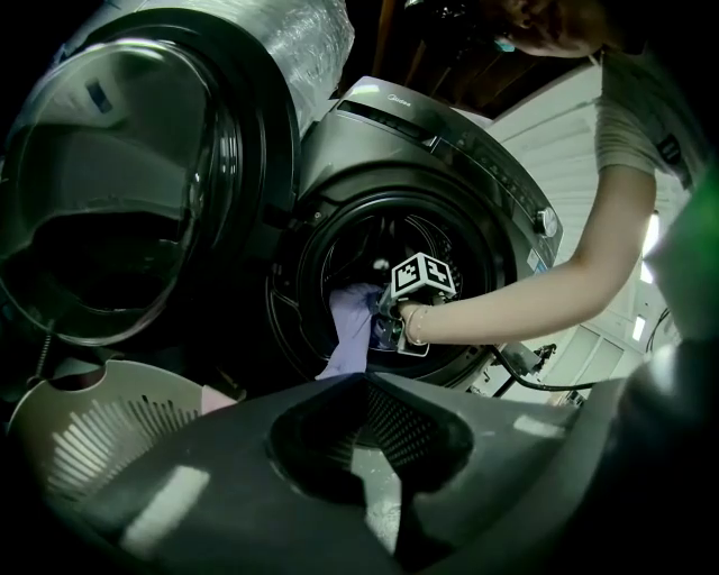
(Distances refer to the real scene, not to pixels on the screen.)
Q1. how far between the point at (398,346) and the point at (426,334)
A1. 6.4 cm

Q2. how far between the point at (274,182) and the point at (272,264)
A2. 12.5 cm

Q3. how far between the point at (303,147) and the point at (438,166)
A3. 23.5 cm

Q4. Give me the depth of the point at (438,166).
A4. 23.1 cm

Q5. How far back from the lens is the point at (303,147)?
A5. 24.0 cm

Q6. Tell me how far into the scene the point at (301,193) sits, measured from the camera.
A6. 25.3 cm

